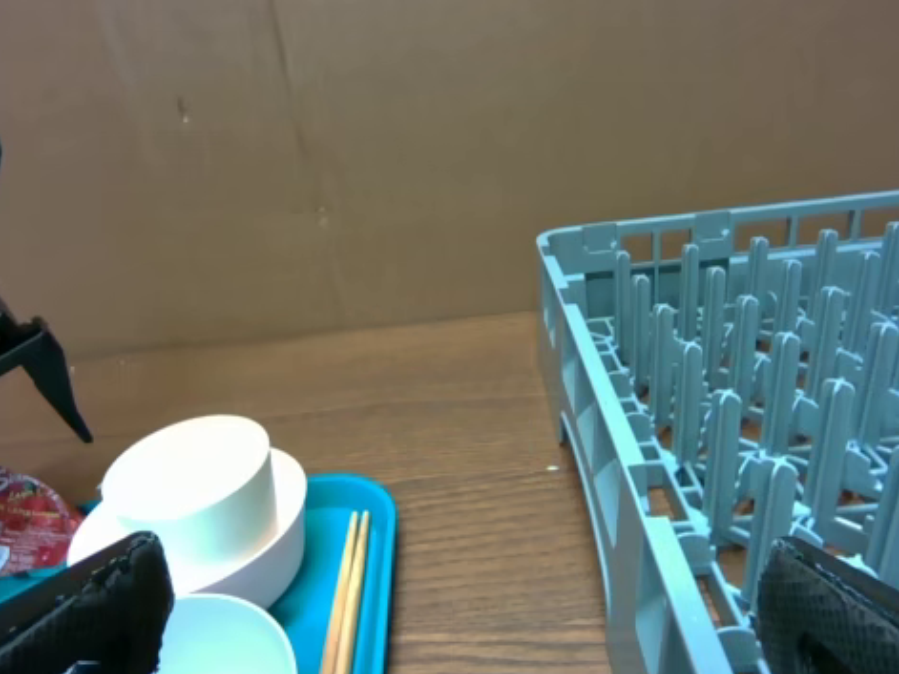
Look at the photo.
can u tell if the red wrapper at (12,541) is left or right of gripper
left

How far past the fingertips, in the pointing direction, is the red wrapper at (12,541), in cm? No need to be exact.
21 cm

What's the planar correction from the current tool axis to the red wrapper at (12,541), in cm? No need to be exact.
27 cm left / 19 cm down

